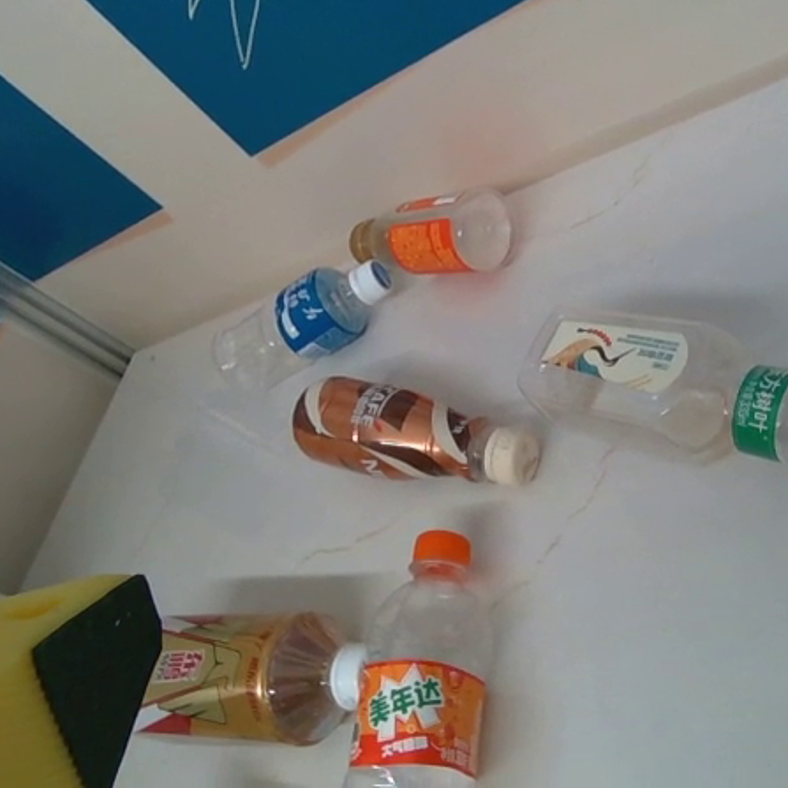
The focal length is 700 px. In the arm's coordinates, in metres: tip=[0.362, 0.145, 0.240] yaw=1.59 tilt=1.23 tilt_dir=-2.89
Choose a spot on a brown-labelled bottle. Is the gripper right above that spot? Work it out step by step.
Brown-labelled bottle: pixel (365, 427)
Going straight down, the gripper lands: right of the picture
Gap right in the picture ≈ -0.196 m
Gap up in the picture ≈ 0.203 m
Picture right, in the arm's axes = (cos(yaw), sin(yaw)) = (cos(1.59), sin(1.59)) = (-0.019, 1.000)
Picture up, in the arm's axes = (-sin(yaw), cos(yaw)) = (-1.000, -0.019)
Move = gap right * picture right + gap up * picture up = -0.196 * (-0.019, 1.000) + 0.203 * (-1.000, -0.019) = (-0.199, -0.200) m
Target = tip + move = (0.362, 0.145) + (-0.199, -0.200) = (0.163, -0.055) m
Length of the move = sqrt((-0.199)^2 + (-0.200)^2) = 0.282 m
Lined up (within 0.02 m)? 0.282 >= 0.02, so no
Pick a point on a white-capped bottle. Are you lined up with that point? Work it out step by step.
White-capped bottle: pixel (670, 386)
Going straight down, the gripper lands: right of the picture
Gap right in the picture ≈ -0.012 m
Gap up in the picture ≈ 0.156 m
Picture right, in the arm's axes = (cos(yaw), sin(yaw)) = (cos(1.59), sin(1.59)) = (-0.019, 1.000)
Picture up, in the arm's axes = (-sin(yaw), cos(yaw)) = (-1.000, -0.019)
Move = gap right * picture right + gap up * picture up = -0.012 * (-0.019, 1.000) + 0.156 * (-1.000, -0.019) = (-0.156, -0.015) m
Target = tip + move = (0.362, 0.145) + (-0.156, -0.015) = (0.206, 0.130) m
Length of the move = sqrt((-0.156)^2 + (-0.015)^2) = 0.157 m
Lined up (within 0.02 m)? 0.157 >= 0.02, so no
